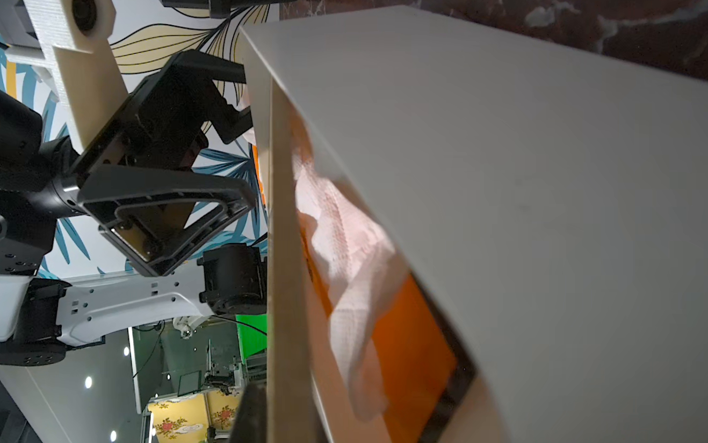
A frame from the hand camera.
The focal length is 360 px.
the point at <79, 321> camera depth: 16.0 in
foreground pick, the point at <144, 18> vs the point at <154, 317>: the point at <154, 317>
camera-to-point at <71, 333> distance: 15.9 in
